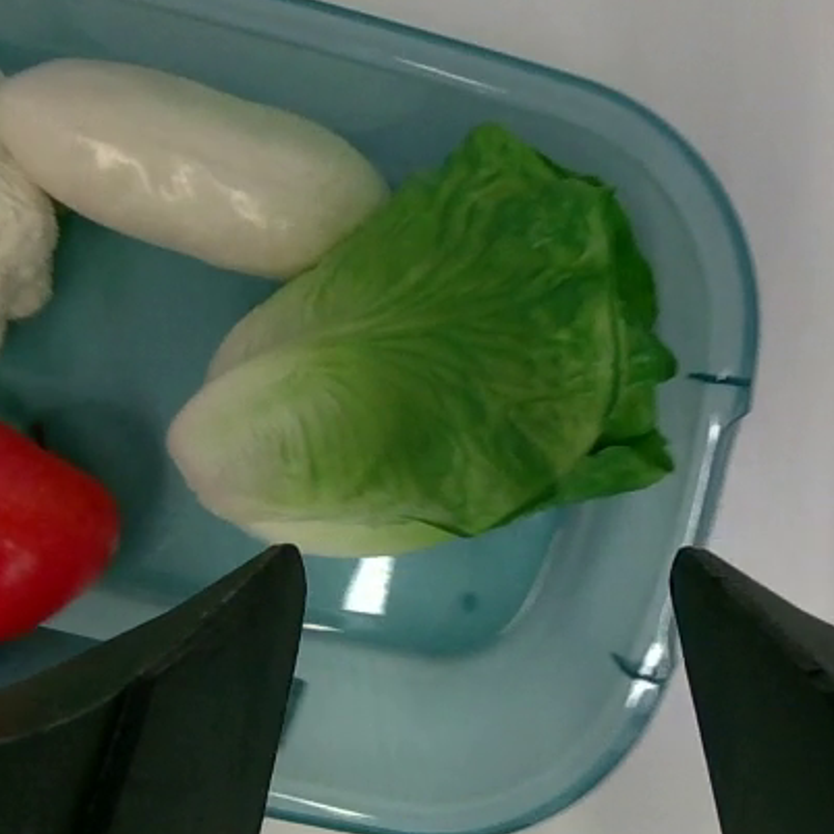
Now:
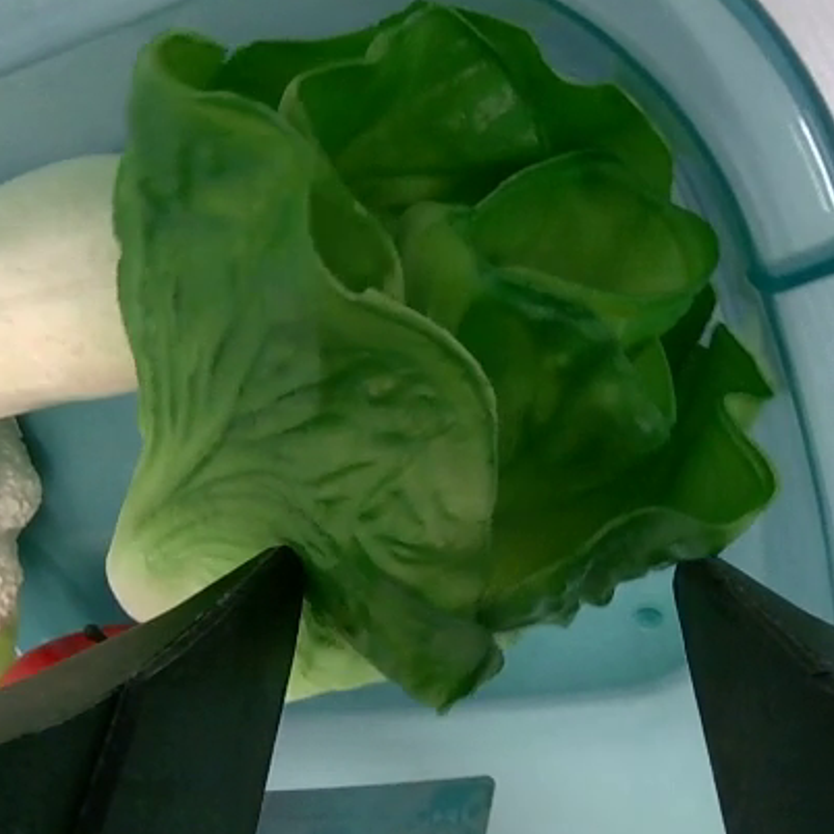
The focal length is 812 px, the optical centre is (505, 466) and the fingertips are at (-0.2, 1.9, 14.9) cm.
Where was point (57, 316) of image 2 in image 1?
[258, 196]
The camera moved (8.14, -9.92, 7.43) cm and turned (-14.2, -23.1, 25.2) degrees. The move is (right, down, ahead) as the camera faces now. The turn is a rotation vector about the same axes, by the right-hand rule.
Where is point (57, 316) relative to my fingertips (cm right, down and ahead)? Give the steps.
Same point in image 1: (258, 196)
Lens distortion: small
Without the rotation = (258, 196) rotated by (14.2, 23.1, -25.2) degrees = (437, 51)
Shift in x = 437 - 57 = 380 px
Pixels from centre = 437 - 505 = -68 px
Depth = (focal length × move right - pixels from centre × move ahead) / shift = (812 × 8.14 - (-68) × 7.43) / 380 = (6609.68 - (-505.24)) / 380 = 7114.92 / 380 = 18.7 cm
Right of the camera = (x - centre x) × depth / focal length = (57 - 505) × 18.7 / 812 = -10.3 cm
Down from the camera = (y - centre y) × depth / focal length = (316 - 466) × 18.7 / 812 = -3.5 cm
From the fingertips = (right, down, depth) - fingertips = (-10.3, -3.5, 18.7) - (-0.2, 1.9, 14.9) = (-10.1, -5.4, 3.8) cm
If I closed now, would that point be between the fingertips? no
